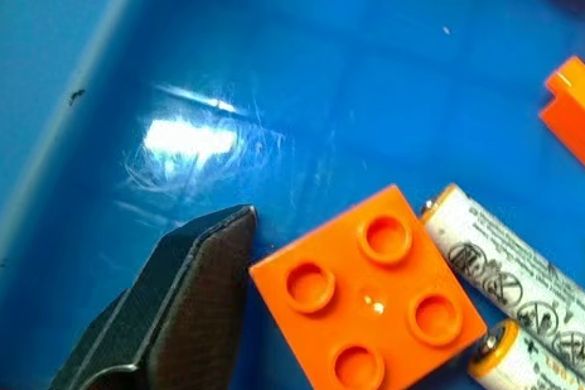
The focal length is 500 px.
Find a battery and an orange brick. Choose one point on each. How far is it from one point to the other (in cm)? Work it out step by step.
Battery: at (482, 249), depth ≈ 9.7 cm
Orange brick: at (370, 307), depth ≈ 8.4 cm
Gap in the image plane ≈ 2.4 cm
Depth gap = 9.7 - 8.4 = 1.3 cm
Straight-line distance = sqrt(gap in the image plane^2 + depth gap^2) = sqrt(2.4^2 + 1.3^2) = 2.7 cm
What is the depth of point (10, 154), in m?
0.096
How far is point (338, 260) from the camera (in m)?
0.086
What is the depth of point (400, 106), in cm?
11.4
